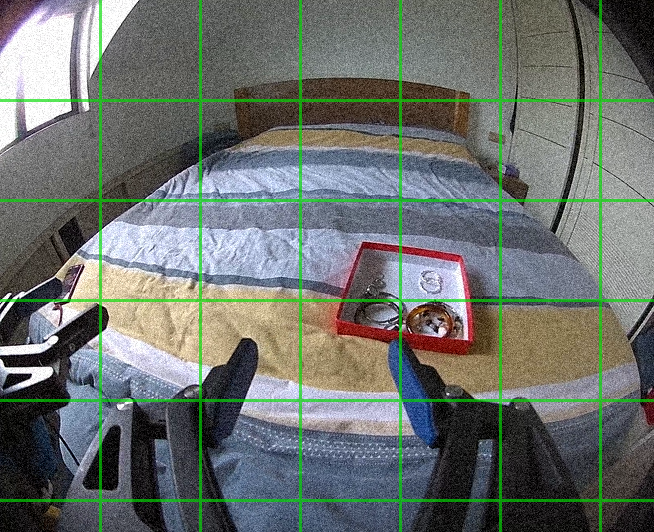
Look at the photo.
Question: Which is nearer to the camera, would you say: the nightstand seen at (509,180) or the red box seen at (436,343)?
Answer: The red box, it seems.

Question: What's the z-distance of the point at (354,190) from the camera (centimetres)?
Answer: Around 79.1 cm.

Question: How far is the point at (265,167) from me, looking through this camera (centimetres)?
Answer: 107.7 cm, roughly.

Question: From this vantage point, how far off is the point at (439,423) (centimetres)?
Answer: The depth is 6.3 cm.

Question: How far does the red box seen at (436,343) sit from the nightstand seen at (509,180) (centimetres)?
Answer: Around 180.8 cm.

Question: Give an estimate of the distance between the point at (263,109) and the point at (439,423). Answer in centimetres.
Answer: About 216.7 cm, straight-line.

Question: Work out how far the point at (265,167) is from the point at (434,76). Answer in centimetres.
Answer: They're about 151.2 cm apart.

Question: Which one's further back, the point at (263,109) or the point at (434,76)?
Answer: That's the point at (263,109).

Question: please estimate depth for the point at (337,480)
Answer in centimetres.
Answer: Approximately 20.0 cm.

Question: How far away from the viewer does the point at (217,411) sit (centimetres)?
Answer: About 6.6 cm from the camera.

